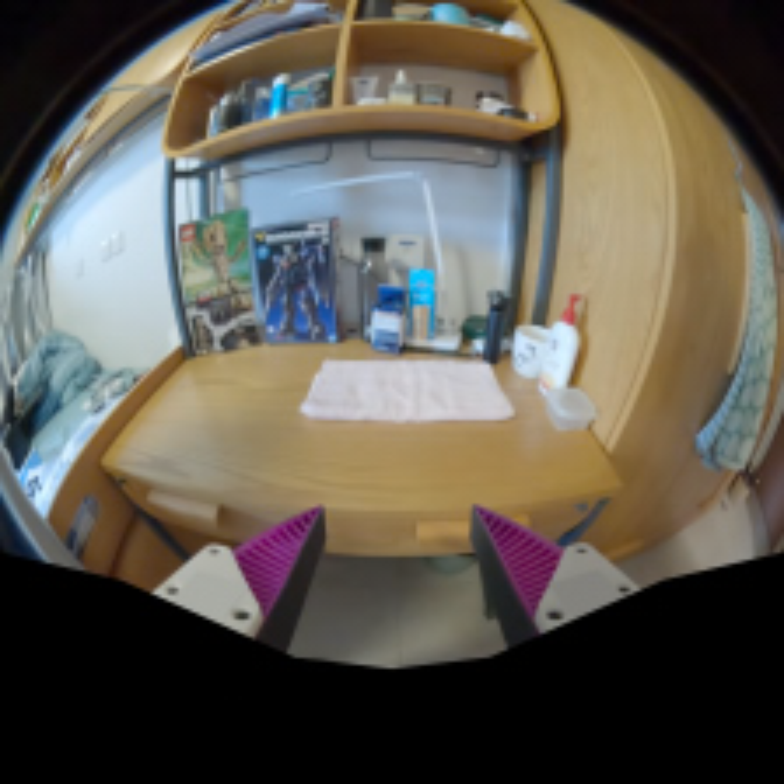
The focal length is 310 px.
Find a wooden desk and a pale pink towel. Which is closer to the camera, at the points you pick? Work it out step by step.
Wooden desk: at (246, 449), depth ≈ 42.7 cm
Pale pink towel: at (407, 393), depth ≈ 54.8 cm
Comparison: 42.7 < 54.8
Closer: wooden desk
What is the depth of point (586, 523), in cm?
42.8
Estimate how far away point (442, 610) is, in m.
0.812
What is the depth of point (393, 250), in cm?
72.5
